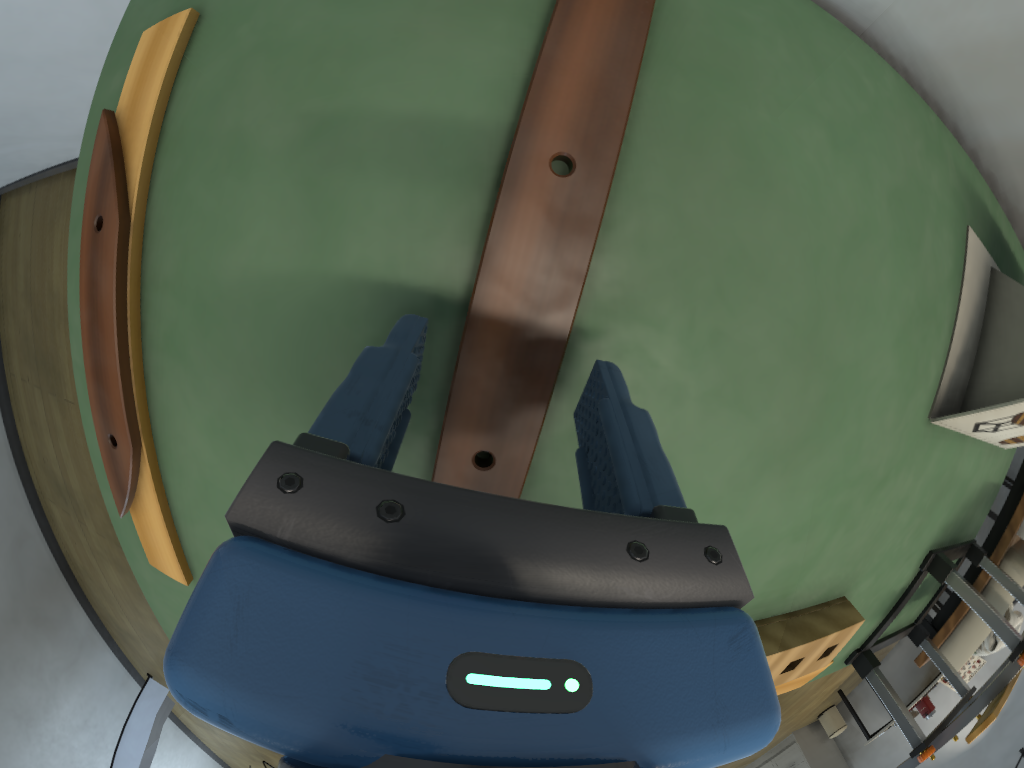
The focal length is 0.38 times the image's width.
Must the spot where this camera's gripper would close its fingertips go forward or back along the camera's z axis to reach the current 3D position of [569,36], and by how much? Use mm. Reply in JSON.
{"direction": "back", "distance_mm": 26}

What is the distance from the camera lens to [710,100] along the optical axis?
0.481 ft

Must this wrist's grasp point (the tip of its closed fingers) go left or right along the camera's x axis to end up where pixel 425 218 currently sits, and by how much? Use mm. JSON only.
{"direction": "left", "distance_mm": 36}

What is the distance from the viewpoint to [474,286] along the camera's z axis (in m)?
0.163

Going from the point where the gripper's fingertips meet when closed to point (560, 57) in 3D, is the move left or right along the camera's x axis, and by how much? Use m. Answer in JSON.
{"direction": "right", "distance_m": 0.024}

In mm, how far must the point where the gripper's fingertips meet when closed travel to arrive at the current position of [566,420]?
57

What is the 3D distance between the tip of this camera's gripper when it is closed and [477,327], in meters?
0.026

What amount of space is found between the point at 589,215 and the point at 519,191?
0.031 meters

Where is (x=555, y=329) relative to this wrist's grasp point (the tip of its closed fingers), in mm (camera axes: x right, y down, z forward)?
(21, -18, 16)

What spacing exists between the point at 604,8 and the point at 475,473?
0.239 meters

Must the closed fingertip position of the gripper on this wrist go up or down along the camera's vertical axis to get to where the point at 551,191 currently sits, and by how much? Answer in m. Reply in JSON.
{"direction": "up", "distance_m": 0.075}

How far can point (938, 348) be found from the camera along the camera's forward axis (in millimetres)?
196

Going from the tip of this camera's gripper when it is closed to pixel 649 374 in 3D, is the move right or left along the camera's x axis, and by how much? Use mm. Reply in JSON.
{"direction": "right", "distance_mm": 72}

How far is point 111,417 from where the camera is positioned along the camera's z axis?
158 mm

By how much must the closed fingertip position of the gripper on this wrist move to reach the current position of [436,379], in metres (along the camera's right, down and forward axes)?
(-0.034, 0.004, 0.033)

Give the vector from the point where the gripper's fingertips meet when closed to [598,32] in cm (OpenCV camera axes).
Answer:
(4.2, -15.5, -2.7)

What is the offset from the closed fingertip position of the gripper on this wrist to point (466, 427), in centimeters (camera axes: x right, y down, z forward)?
(-1.9, 2.6, 2.8)

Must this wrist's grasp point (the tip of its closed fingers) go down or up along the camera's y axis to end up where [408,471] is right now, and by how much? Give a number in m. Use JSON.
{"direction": "down", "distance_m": 0.053}

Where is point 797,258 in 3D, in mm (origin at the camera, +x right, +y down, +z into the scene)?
(161, -71, 174)
